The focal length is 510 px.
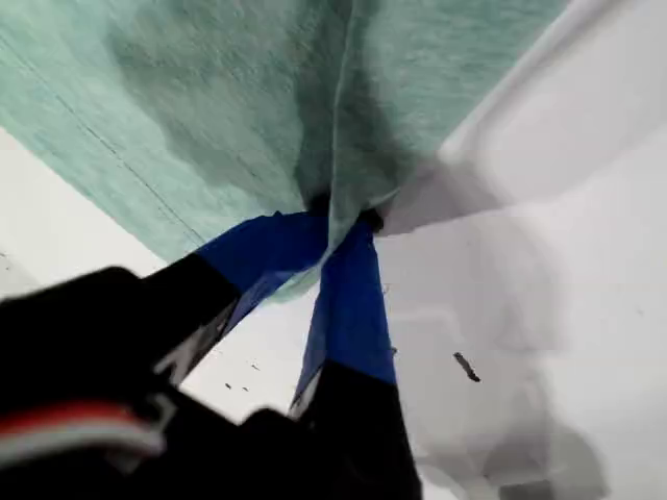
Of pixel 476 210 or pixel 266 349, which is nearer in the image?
pixel 476 210

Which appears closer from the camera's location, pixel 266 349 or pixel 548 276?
pixel 548 276

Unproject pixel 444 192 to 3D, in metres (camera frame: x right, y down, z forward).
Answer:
(0.031, -0.016, 0.140)

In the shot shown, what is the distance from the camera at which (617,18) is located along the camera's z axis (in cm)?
10.1

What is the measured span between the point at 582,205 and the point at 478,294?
0.047m

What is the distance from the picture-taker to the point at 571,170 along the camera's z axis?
126 mm

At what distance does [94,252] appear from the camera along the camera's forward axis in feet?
0.687

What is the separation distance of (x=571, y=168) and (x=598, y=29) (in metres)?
0.033

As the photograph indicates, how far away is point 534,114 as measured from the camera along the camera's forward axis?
118mm

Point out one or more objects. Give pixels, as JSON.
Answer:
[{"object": "tshirt", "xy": [262, 94]}]

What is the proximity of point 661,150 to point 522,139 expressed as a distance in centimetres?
2.9

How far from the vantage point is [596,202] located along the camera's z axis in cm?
12.9

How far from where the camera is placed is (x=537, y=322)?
166mm

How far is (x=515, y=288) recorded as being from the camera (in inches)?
6.27

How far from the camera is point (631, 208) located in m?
0.127

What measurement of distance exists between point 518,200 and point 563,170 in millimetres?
14

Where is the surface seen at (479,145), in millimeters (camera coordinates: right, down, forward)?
(37, -26, 127)
